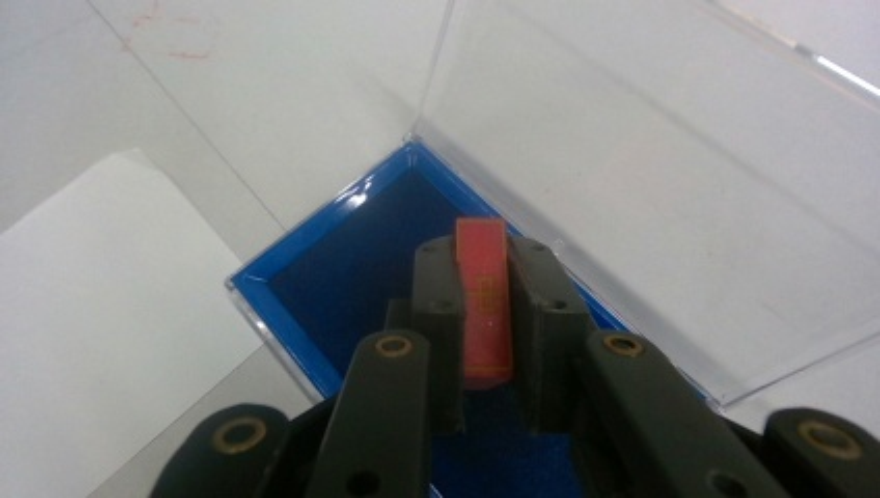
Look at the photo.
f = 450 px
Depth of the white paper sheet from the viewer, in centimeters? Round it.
16 centimeters
